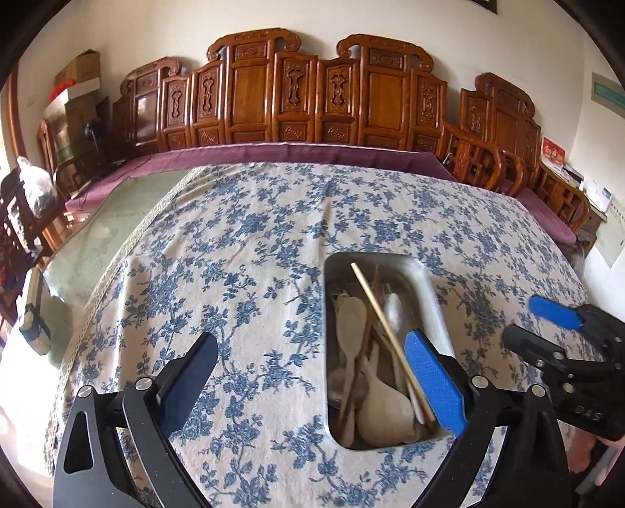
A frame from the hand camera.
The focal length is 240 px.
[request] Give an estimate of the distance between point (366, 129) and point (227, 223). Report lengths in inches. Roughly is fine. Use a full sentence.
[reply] In the real scene, point (366, 129) and point (227, 223) are separated by 39 in, point to point.
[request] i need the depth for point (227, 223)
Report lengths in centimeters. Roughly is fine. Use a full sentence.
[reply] In camera coordinates, point (227, 223) has a depth of 40 cm.
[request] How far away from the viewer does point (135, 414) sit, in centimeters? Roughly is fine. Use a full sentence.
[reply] Point (135, 414) appears at a camera distance of 5 cm.
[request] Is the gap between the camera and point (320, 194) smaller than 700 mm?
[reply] yep
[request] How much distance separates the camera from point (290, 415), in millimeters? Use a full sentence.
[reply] Relative to the camera, point (290, 415) sits at a depth of 195 mm.
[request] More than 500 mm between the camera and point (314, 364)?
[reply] nope
